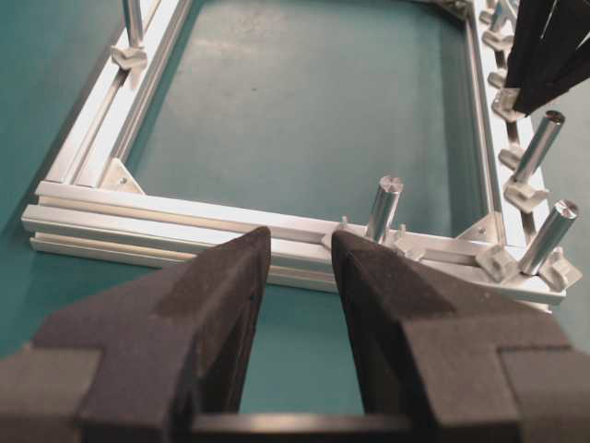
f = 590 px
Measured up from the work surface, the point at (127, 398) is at 236 millimetres.
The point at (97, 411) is 236 millimetres above the work surface.
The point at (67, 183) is 24 millimetres above the work surface.
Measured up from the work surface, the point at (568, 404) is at 239 millimetres.
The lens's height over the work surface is 289 millimetres.
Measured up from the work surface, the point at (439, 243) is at 25 millimetres.
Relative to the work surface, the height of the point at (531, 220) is 25 millimetres.
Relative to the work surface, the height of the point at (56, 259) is 0 millimetres.
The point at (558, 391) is 239 millimetres above the work surface.
